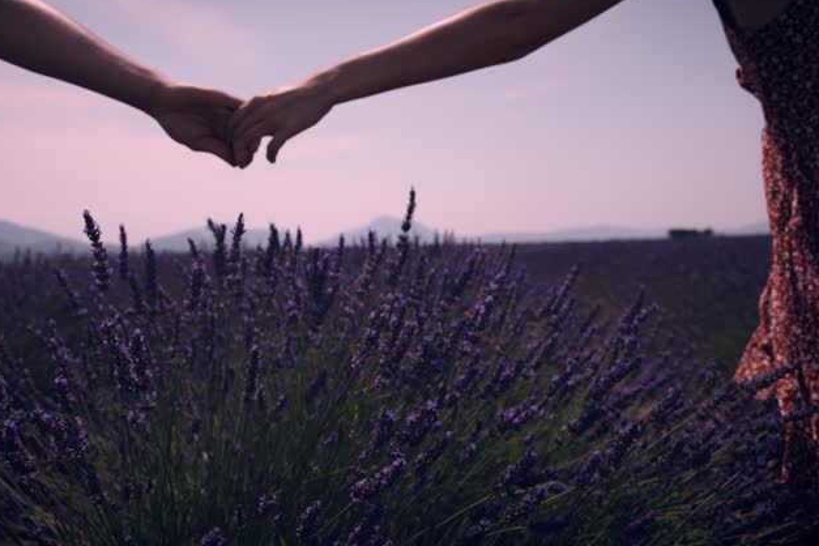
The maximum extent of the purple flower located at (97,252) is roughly 2.8 inches.
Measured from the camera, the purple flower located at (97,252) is 22.6 inches away.
